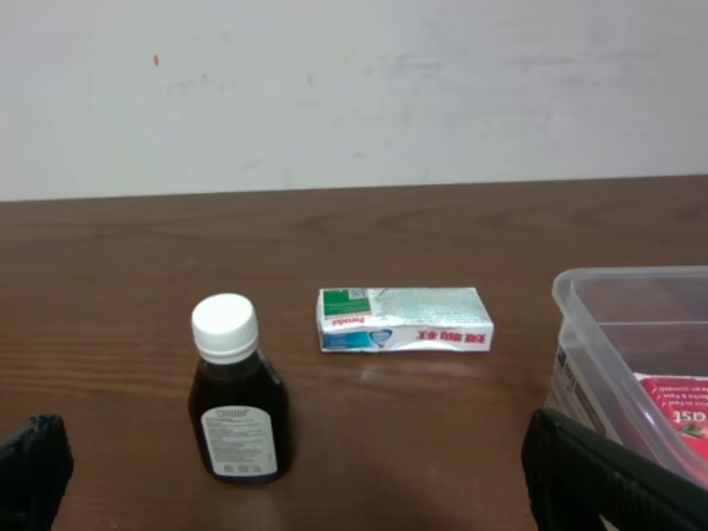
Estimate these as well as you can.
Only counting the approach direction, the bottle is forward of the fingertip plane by 11.0 cm.
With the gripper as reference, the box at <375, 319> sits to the right.
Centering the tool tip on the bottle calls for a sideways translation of 2.2 cm left.
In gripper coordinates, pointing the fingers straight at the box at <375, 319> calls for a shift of 6.3 cm right and 10.8 cm down.
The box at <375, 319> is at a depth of 33.5 cm.
